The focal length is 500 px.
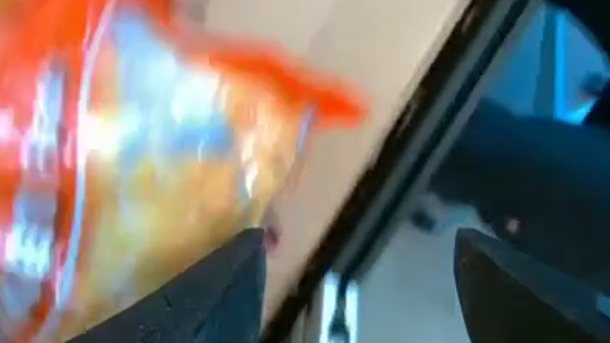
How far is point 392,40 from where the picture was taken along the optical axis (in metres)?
0.180

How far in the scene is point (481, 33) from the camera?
0.189 metres

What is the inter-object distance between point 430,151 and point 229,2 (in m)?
0.098

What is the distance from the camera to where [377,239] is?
0.203 meters

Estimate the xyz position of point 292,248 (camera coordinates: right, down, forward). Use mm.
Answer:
(-5, 30, 199)

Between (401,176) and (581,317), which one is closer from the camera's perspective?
(581,317)

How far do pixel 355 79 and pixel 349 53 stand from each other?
10 mm

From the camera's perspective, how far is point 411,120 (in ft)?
0.642

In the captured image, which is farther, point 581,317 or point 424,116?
point 424,116

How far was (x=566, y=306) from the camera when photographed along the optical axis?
0.070 meters

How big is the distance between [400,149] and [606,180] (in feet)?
1.287

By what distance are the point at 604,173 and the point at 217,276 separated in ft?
1.688

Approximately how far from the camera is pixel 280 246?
19.6 cm

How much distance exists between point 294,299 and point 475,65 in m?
0.118

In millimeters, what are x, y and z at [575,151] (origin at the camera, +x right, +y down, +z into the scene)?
(276, -21, 502)

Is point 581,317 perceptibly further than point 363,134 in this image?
No

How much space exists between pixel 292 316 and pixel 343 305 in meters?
0.022

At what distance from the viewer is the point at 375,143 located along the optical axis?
7.67 inches

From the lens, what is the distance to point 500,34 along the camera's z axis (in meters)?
0.193

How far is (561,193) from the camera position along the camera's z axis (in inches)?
19.91

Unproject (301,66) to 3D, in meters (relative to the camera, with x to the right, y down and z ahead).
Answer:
(-0.001, -0.036, 0.171)
